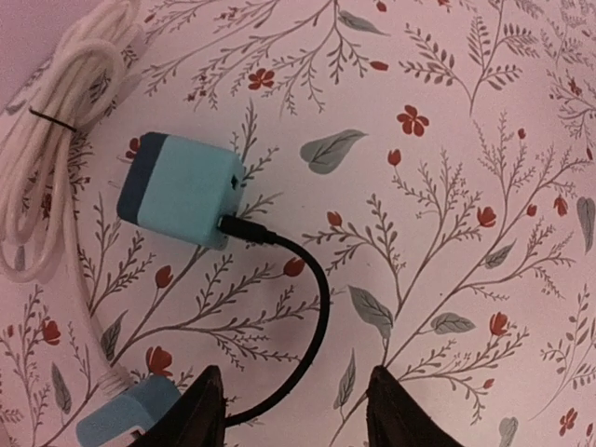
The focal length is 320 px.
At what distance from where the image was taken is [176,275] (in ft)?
0.458

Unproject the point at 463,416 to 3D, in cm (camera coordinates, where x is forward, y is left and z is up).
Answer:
(12.0, -8.3, -9.7)

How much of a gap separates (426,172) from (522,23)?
15.8cm

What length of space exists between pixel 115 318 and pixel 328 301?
105mm

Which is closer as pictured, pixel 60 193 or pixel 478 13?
pixel 60 193

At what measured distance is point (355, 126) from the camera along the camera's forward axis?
0.148 metres

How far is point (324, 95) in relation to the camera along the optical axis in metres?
0.152

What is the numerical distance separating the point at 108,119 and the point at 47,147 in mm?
40

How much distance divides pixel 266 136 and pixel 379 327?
0.337 ft

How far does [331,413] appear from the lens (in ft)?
0.410

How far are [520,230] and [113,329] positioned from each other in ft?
0.699

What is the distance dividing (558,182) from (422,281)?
10.6 centimetres

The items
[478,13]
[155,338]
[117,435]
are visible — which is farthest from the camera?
[478,13]

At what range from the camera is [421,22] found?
16.0 centimetres

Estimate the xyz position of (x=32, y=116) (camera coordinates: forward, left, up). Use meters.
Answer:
(0.119, 0.136, 0.053)

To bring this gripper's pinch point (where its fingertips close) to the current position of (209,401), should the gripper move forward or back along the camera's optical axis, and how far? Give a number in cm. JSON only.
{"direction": "back", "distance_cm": 1.9}

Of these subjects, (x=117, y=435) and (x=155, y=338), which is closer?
(x=117, y=435)

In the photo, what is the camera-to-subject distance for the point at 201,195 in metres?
0.120

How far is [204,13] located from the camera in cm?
16.8

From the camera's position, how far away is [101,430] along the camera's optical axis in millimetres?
98

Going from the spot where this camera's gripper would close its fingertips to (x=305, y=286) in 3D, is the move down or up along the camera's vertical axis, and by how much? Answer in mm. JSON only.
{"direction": "up", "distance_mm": 23}

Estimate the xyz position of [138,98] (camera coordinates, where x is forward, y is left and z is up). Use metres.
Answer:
(0.159, 0.090, 0.069)

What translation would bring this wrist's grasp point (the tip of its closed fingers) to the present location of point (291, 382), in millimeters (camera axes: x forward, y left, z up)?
(35, 2, -19)

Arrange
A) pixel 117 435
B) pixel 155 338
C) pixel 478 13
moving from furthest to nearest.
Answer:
pixel 478 13, pixel 155 338, pixel 117 435

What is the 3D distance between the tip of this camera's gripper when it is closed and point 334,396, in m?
0.047

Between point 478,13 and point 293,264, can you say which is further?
point 478,13

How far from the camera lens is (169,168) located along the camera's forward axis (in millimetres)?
121
